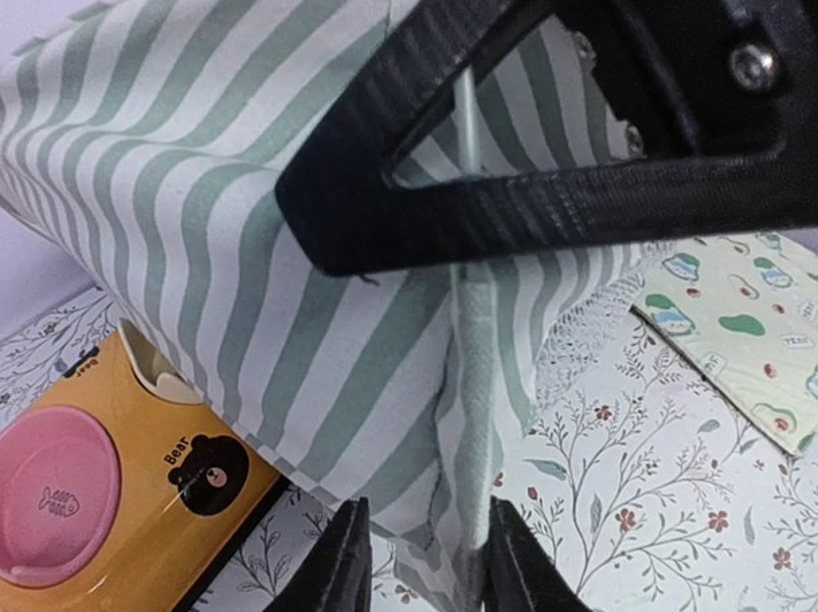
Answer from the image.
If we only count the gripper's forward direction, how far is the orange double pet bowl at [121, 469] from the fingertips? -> 3.5in
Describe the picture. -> A green-and-white striped cloth is held up by a black gripper-like part over a white floral surface, with an orange pet bowl holder on the left and a patterned item on the right.
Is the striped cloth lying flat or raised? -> Raised
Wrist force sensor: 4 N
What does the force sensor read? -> 4 N
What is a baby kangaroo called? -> A joey
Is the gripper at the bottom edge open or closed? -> It is partly open.
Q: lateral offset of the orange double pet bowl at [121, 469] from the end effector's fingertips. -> 7.2in to the left
